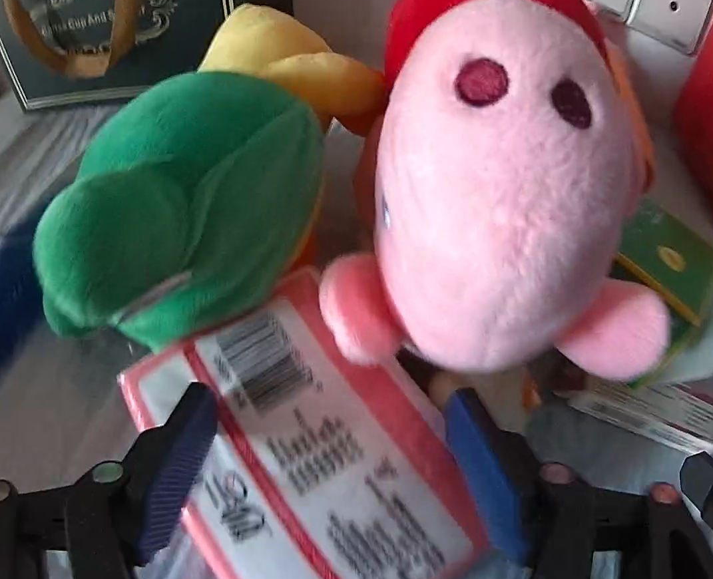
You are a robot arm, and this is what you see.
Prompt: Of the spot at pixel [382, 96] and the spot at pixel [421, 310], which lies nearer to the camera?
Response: spot at pixel [421, 310]

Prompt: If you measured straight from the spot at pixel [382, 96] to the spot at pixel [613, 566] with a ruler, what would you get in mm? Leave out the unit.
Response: 229

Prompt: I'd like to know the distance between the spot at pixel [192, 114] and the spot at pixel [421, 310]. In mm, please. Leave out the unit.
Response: 81

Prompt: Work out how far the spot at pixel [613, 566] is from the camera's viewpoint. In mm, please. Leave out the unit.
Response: 123

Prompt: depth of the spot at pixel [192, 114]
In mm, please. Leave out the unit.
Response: 100

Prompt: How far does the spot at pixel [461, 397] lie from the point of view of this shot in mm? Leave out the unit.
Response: 107

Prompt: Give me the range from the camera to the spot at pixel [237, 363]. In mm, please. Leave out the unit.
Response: 118

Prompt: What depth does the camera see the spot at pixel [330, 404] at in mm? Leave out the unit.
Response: 114

